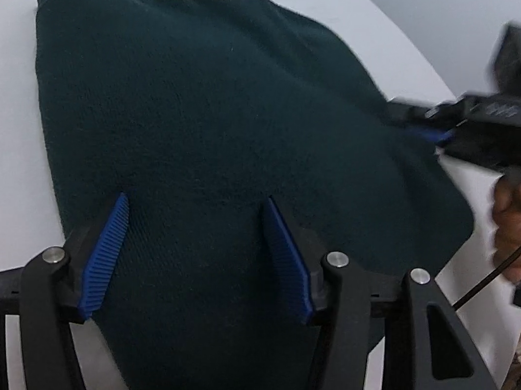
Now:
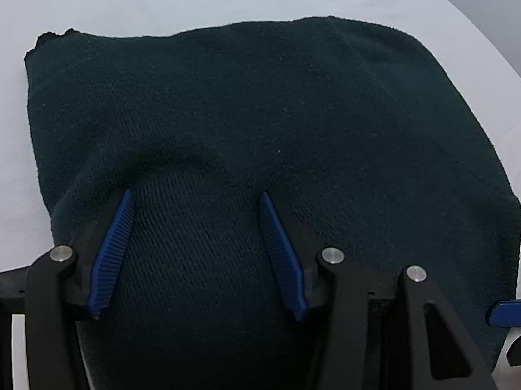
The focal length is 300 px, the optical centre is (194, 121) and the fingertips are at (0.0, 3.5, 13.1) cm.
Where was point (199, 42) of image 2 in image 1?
[169, 4]
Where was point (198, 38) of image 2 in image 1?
[169, 2]
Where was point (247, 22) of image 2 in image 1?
out of view
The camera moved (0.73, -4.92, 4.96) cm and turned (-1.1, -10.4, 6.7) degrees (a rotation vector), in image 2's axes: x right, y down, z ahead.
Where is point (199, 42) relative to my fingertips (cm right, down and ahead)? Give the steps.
Same point in image 1: (169, 4)
Lens distortion: too large to triangulate
Depth by eye ~ 16.5 cm
Right of the camera = (x - centre x) * depth / focal length = (199 - 194) * 16.5 / 300 = 0.3 cm
Down from the camera = (y - centre y) * depth / focal length = (42 - 121) * 16.5 / 300 = -4.3 cm
From the fingertips = (right, down, depth) - fingertips = (0.3, -4.3, 16.5) - (0.0, 3.5, 13.1) = (0.3, -7.8, 3.4) cm
Would closing now pinch that exact spot? no
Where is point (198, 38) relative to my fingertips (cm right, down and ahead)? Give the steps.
Same point in image 1: (169, 2)
Lens distortion: too large to triangulate
Depth by eye ~ 16.8 cm
Right of the camera = (x - centre x) * depth / focal length = (198 - 194) * 16.8 / 300 = 0.2 cm
Down from the camera = (y - centre y) * depth / focal length = (38 - 121) * 16.8 / 300 = -4.6 cm
From the fingertips = (right, down, depth) - fingertips = (0.2, -4.6, 16.8) - (0.0, 3.5, 13.1) = (0.2, -8.1, 3.7) cm
Would closing now pinch that exact spot? no
